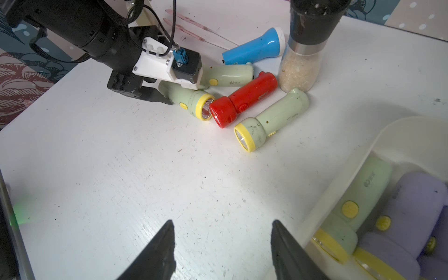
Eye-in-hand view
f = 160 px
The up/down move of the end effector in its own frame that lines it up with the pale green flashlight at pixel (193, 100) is 2.3cm up.
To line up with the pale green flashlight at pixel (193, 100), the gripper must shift left.
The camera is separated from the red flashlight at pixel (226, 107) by 25.2cm.
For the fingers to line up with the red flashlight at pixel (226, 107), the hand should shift 0.4cm to the right.
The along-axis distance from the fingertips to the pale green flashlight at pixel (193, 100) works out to 20.1cm.
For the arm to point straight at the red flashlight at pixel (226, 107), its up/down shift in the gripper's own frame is 1.7cm up.
